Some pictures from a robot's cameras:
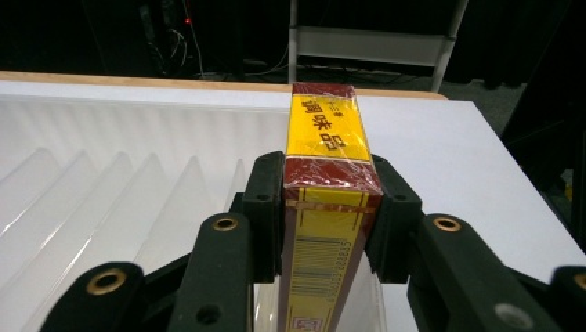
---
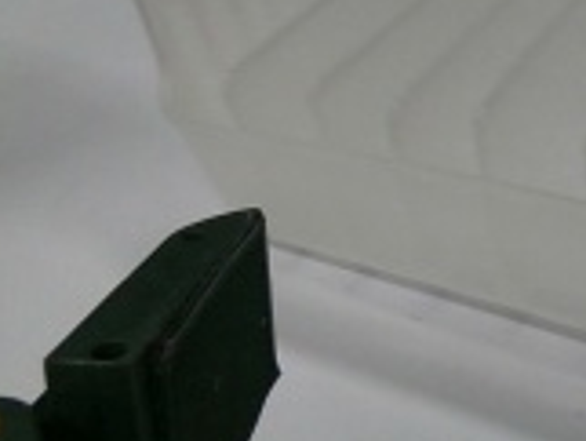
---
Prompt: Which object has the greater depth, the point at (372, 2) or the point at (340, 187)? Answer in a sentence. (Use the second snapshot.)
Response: That would be the point at (372, 2).

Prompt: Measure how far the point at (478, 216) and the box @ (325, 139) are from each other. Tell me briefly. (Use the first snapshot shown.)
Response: Somewhere around 19.0 cm.

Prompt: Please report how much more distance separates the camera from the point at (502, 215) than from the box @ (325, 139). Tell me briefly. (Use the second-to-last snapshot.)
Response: Looks like 13.2 cm.

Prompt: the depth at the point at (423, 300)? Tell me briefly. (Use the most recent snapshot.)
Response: Looks like 21.8 cm.

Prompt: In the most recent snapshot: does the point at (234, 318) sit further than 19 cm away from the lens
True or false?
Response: False.

